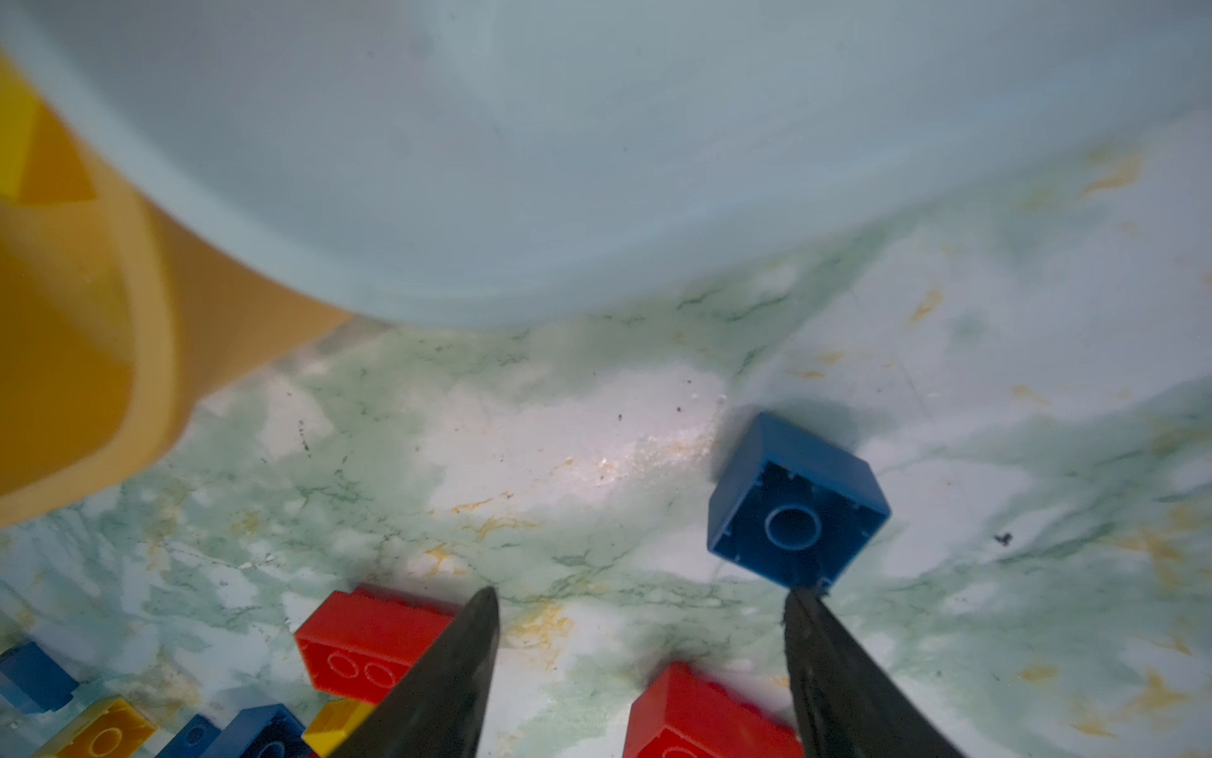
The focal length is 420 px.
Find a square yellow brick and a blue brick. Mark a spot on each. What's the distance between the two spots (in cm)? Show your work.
Square yellow brick: at (343, 714), depth ≈ 21.0 cm
Blue brick: at (797, 511), depth ≈ 10.9 cm
Gap in the image plane ≈ 22.7 cm
Depth gap = 21.0 - 10.9 = 10.1 cm
Total distance = √(gap in the image plane² + depth gap²) = √(22.7² + 10.1²) = 24.8 cm
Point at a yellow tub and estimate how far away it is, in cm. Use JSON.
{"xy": [136, 319], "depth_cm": 5.6}
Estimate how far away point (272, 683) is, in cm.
22.7
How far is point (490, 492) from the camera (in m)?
0.148
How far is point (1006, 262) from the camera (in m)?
0.095
